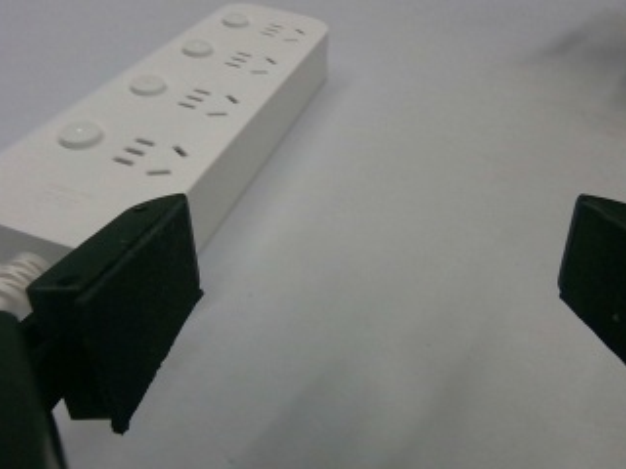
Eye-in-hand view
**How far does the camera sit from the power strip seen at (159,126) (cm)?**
17.0 centimetres or so.

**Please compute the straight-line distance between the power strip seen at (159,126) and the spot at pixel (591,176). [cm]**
Around 21.4 centimetres, point to point.

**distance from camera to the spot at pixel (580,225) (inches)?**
Approximately 3.3 inches.

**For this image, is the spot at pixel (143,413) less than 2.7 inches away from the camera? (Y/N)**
N.

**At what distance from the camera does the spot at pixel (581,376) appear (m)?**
About 0.133 metres.

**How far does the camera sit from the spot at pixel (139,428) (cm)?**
I'd say 11.9 centimetres.

